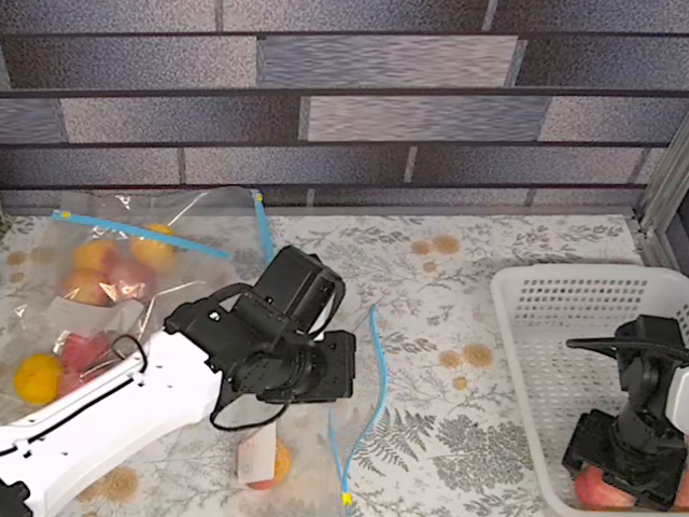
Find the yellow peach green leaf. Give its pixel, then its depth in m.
(152, 250), 1.101 m
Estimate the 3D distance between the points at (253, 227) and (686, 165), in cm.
65.8
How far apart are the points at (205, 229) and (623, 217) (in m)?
0.666
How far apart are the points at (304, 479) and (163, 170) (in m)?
0.542
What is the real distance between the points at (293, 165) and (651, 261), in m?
0.584
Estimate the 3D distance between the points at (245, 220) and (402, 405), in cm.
38.7
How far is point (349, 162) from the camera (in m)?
1.212
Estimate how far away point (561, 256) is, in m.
1.186
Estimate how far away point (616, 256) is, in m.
1.184
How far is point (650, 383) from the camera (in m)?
0.701
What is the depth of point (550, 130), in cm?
117.0
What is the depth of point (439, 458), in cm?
96.9
